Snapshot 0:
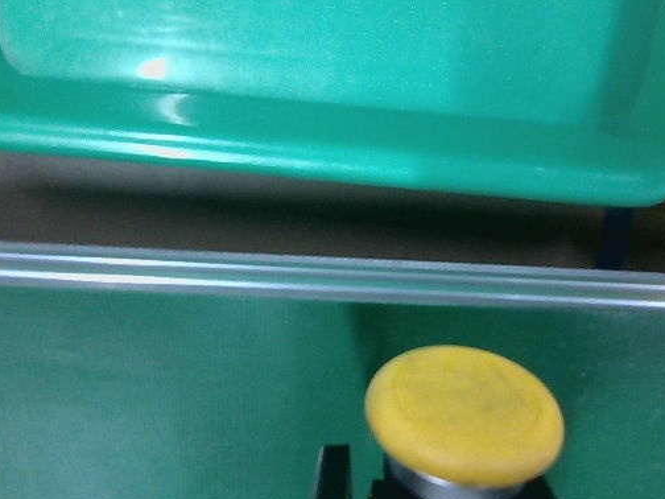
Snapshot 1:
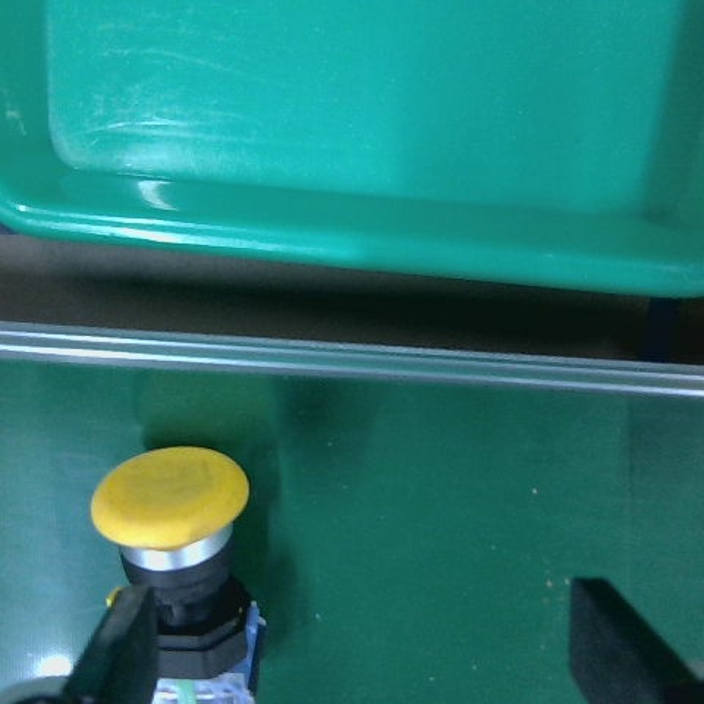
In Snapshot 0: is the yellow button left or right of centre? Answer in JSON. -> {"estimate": "right"}
